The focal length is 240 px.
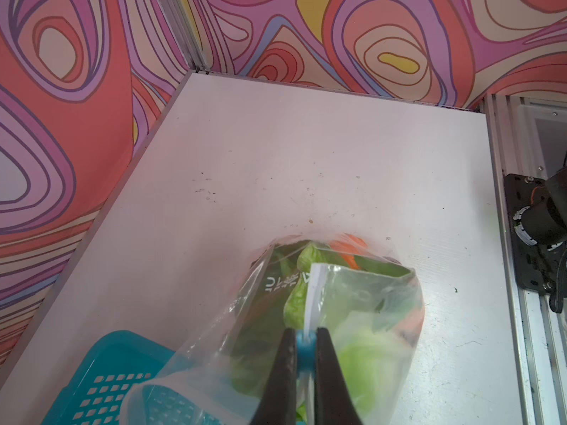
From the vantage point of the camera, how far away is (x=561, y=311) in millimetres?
308

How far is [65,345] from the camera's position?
1.299ft

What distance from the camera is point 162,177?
505 mm

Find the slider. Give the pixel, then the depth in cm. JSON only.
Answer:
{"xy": [305, 355], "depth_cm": 8.2}

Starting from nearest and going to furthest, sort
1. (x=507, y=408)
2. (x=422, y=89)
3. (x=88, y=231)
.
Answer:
(x=507, y=408) → (x=88, y=231) → (x=422, y=89)

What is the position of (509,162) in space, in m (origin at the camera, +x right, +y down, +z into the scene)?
(0.441, -0.092, 0.425)

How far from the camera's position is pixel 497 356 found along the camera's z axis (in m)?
0.31

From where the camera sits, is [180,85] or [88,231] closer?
[88,231]

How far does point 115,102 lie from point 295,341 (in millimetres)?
589

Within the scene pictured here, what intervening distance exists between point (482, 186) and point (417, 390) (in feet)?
1.14

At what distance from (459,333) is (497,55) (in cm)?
49.9

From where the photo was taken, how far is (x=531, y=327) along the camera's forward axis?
1.051 ft

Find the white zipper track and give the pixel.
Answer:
[311, 294]

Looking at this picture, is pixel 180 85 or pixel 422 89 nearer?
pixel 422 89

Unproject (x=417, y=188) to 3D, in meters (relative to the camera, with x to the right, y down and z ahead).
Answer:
(0.254, -0.042, 0.426)

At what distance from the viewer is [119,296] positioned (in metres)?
0.41

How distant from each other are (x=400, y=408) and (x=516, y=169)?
1.474 feet

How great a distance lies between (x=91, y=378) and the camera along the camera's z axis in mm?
281
